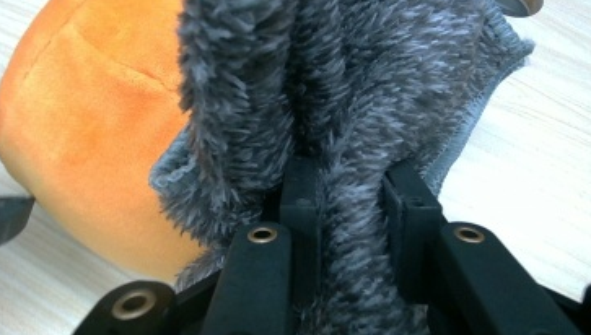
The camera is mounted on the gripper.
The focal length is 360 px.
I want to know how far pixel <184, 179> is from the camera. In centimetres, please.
8.4 centimetres or so.
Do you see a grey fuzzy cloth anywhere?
yes
